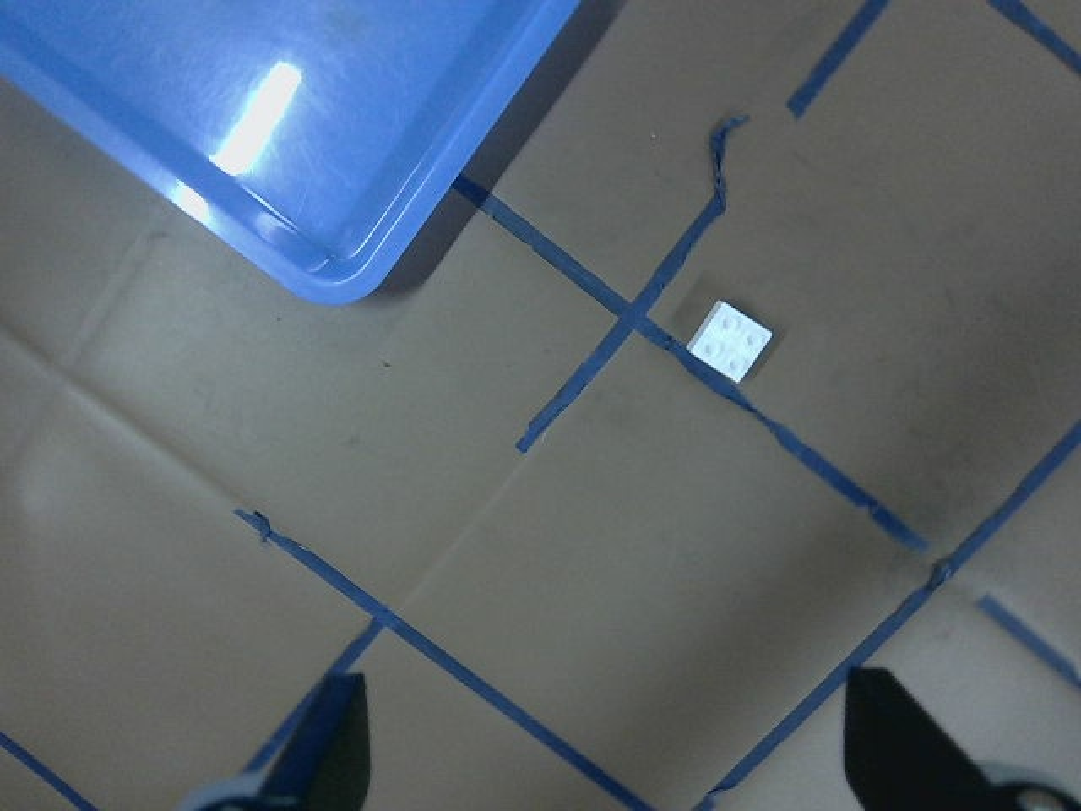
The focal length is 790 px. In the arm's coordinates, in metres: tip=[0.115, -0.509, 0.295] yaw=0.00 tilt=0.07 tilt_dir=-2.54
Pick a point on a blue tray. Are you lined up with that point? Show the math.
Blue tray: at (309, 127)
Where the gripper would land: (594, 425)
Offset right in the image ≈ -0.154 m
Offset up in the image ≈ 0.172 m
Image right, in the arm's axes = (cos(yaw), sin(yaw)) = (cos(0.00), sin(0.00)) = (1.000, 0.000)
Image up, in the arm's axes = (-sin(yaw), cos(yaw)) = (0.000, 1.000)
Move = offset right × image right + offset up × image up = -0.154 × (1.000, 0.000) + 0.172 × (0.000, 1.000) = (-0.154, 0.172) m
Target = tip + move = (0.115, -0.509) + (-0.154, 0.172) = (-0.039, -0.337) m
Distance to move = √((-0.154)² + 0.172²) = 0.231 m
Lined up (within 0.02 m)? 0.231 ≥ 0.02, so no
